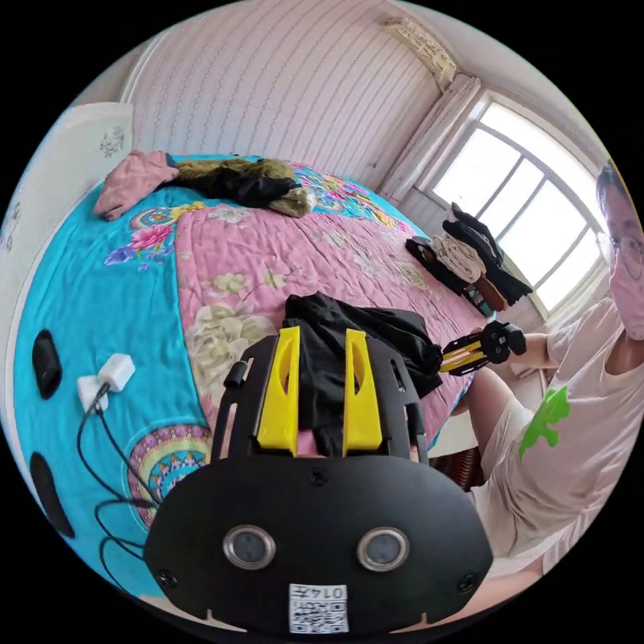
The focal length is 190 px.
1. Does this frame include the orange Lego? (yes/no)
no
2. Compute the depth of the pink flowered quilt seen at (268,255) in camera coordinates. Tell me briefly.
About 0.436 m from the camera.
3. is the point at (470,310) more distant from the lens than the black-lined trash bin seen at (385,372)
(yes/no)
I'd need a view that shows the black-lined trash bin, and this one doesn't.
